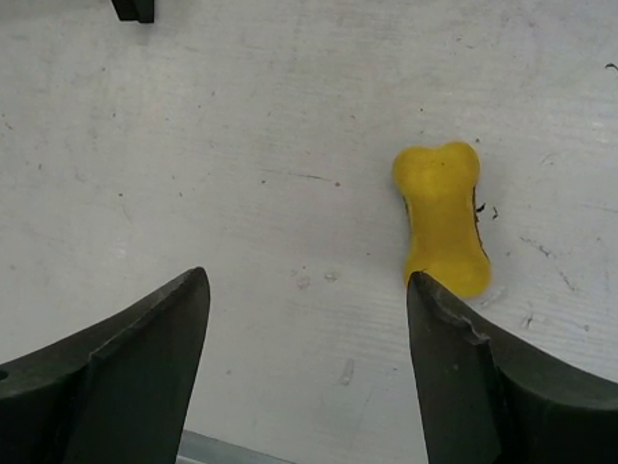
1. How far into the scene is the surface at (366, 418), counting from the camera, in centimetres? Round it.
28 cm.
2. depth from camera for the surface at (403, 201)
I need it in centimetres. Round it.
27 cm.
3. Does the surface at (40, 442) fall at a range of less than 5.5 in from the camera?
Yes.
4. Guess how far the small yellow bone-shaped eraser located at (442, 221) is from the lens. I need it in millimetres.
247 mm.
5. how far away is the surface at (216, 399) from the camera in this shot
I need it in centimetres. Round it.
31 cm.
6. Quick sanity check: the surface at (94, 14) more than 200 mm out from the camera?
Yes.
